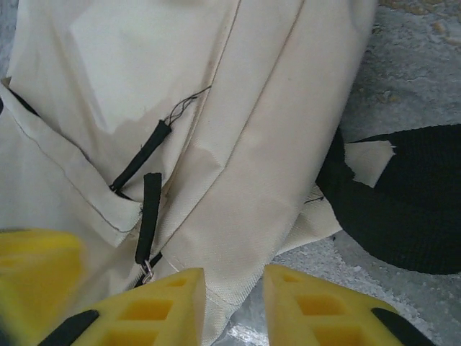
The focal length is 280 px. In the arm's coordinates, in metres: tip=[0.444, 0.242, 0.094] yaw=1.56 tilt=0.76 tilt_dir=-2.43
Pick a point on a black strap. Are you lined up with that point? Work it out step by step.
Black strap: pixel (404, 220)
Spot straight below the gripper: (298, 251)
Gap right in the image ≈ 0.049 m
Gap up in the image ≈ 0.019 m
Image right, in the arm's axes = (cos(yaw), sin(yaw)) = (cos(1.56), sin(1.56)) = (0.011, 1.000)
Image up, in the arm's axes = (-sin(yaw), cos(yaw)) = (-1.000, 0.011)
Move = gap right × image right + gap up × image up = 0.049 × (0.011, 1.000) + 0.019 × (-1.000, 0.011) = (-0.018, 0.049) m
Goal = tip + move = (0.444, 0.242) + (-0.018, 0.049) = (0.426, 0.291) m
Length of the move = √((-0.018)² + 0.049²) = 0.052 m
Lined up (within 0.02 m)? 0.052 ≥ 0.02, so no
